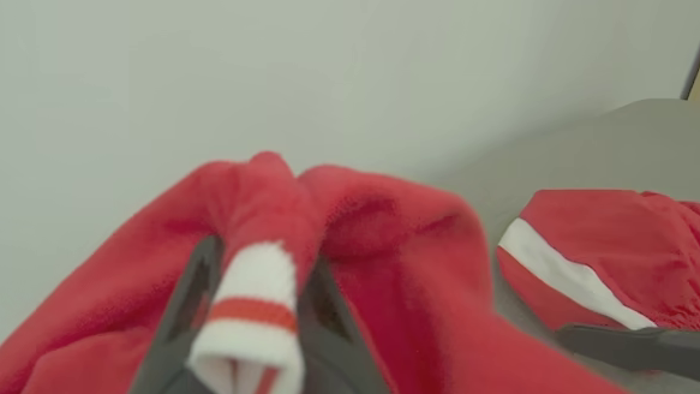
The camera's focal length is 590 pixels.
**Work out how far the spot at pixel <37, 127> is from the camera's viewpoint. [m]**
0.415 meters

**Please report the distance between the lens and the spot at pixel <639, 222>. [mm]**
471 millimeters

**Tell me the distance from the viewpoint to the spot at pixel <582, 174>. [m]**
0.749 meters

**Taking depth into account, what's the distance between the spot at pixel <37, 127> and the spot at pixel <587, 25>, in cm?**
95.1 centimeters

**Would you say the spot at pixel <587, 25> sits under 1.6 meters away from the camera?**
yes

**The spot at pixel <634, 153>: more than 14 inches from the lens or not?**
yes

